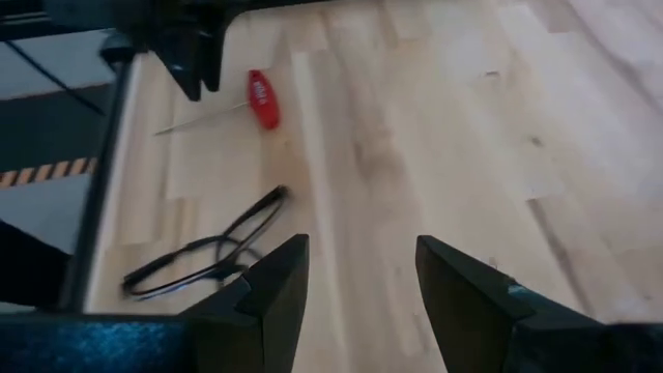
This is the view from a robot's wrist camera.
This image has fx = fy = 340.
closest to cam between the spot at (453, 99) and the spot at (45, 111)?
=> spot at (453, 99)
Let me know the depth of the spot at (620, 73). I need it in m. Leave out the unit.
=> 0.357
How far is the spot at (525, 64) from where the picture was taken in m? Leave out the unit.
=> 0.368
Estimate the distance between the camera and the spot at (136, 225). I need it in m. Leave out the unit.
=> 0.284
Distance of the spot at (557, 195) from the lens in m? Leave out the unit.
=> 0.286
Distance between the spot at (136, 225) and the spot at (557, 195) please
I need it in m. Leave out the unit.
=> 0.364
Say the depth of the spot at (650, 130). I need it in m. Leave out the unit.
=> 0.318
